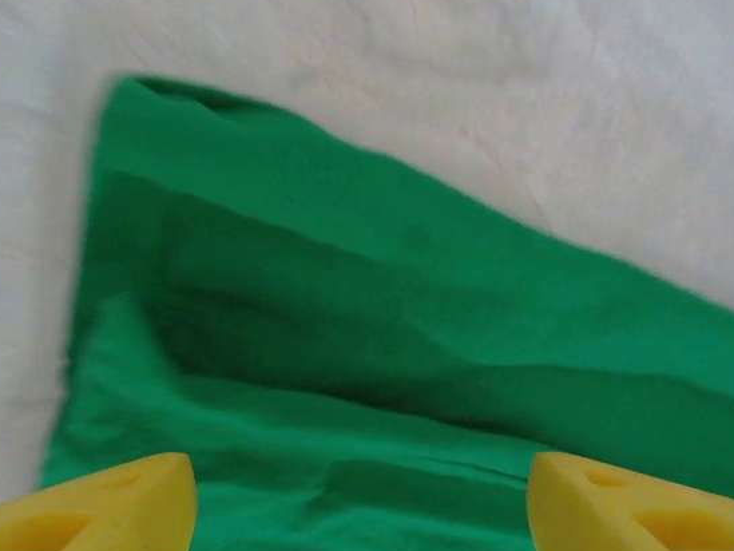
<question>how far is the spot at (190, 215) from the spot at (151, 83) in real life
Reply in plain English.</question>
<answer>Just about 3.9 cm.</answer>
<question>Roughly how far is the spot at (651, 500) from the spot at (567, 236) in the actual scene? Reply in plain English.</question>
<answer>~12.5 cm</answer>
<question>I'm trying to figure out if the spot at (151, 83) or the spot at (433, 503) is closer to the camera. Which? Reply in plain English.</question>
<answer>Looks like the spot at (151, 83).</answer>
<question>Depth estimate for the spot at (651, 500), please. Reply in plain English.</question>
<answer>Maybe 7.2 cm.</answer>
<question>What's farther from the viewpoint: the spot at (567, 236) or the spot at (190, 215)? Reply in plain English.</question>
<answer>My answer is the spot at (567, 236).</answer>
